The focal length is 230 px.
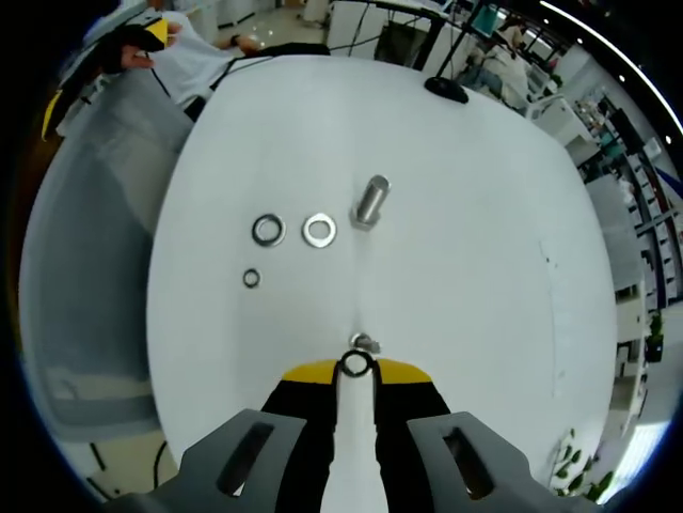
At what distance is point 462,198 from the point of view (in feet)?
0.905

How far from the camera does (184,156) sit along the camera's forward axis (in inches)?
8.90

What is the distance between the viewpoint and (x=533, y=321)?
0.814 feet

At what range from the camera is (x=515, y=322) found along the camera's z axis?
241 millimetres

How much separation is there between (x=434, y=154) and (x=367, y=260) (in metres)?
0.200

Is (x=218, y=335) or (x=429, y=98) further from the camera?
(x=429, y=98)

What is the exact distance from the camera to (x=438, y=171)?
28.1 centimetres

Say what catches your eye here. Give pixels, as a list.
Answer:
- held small washer (355, 364)

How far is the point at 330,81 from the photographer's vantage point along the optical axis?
0.309 meters

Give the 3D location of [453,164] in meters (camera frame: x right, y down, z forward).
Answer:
(0.155, -0.145, 0.293)

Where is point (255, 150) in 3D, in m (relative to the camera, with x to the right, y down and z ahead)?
(-0.118, -0.139, 0.243)

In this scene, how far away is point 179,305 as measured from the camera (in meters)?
0.181

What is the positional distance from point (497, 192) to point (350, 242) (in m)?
0.264

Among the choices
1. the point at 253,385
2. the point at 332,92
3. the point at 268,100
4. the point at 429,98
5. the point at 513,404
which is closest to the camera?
the point at 253,385

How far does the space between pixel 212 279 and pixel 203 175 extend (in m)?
0.134

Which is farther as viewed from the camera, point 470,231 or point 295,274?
point 470,231

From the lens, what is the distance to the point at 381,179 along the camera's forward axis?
178mm

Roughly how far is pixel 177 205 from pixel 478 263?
0.376 meters
